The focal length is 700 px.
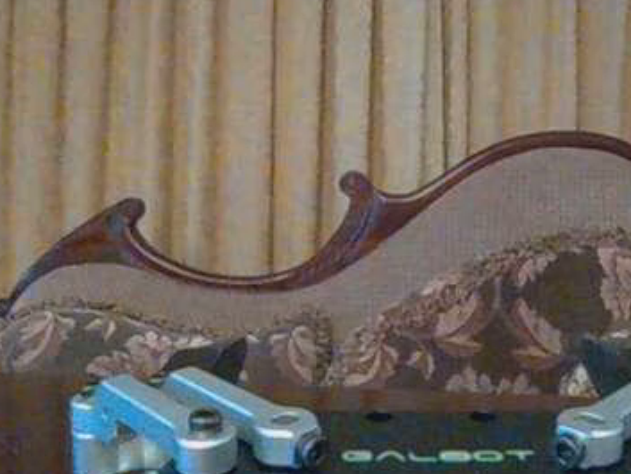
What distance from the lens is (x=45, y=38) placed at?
7.653 ft

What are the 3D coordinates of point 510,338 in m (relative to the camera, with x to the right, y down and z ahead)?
(0.387, 0.201, 1.369)

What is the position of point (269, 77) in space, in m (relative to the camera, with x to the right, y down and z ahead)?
(-0.143, -0.508, 2.222)

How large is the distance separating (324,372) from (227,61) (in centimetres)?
113.9

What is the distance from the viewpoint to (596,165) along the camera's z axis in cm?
159.1

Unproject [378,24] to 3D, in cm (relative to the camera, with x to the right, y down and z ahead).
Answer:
(19.8, -66.6, 214.3)

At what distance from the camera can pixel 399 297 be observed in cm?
161.5

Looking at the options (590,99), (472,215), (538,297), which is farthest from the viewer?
(590,99)

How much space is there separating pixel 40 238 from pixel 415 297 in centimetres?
145.9

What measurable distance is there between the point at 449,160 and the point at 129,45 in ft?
3.597

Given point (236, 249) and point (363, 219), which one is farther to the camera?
point (236, 249)

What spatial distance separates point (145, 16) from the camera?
7.431ft

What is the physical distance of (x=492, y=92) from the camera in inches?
85.27

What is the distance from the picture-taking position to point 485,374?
4.465 feet

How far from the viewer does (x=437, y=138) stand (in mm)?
2175

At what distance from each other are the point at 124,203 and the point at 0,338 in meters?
0.429

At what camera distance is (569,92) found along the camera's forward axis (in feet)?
6.939

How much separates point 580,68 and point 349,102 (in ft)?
2.414

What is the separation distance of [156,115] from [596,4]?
4.733ft

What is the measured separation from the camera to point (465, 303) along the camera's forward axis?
1412 mm

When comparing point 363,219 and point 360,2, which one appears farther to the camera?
point 360,2

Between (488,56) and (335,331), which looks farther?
(488,56)

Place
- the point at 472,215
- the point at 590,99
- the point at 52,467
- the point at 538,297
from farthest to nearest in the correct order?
the point at 590,99 → the point at 472,215 → the point at 538,297 → the point at 52,467
